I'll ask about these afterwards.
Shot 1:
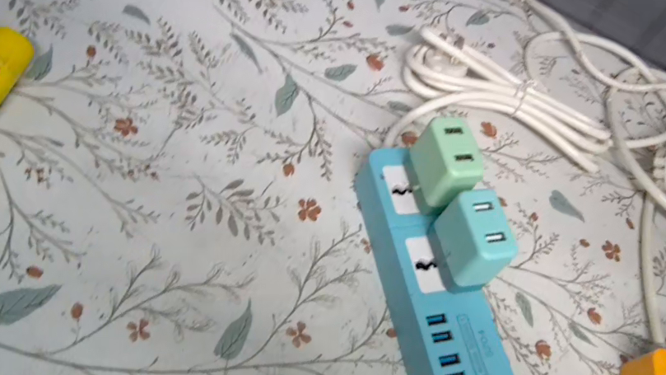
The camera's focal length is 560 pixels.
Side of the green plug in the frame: right.
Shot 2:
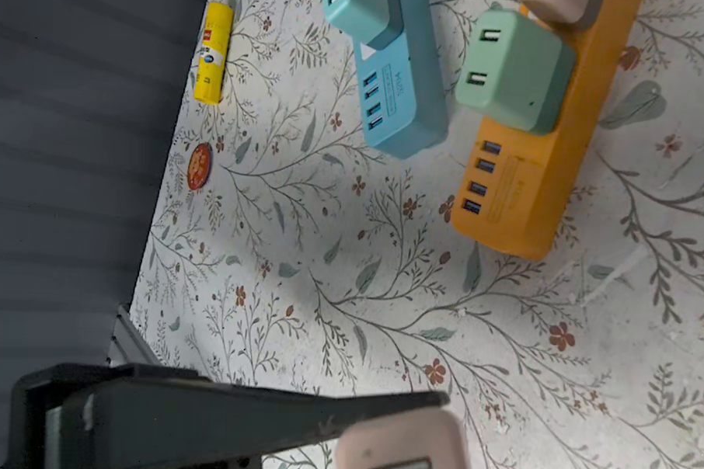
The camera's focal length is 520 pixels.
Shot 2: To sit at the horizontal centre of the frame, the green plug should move left.
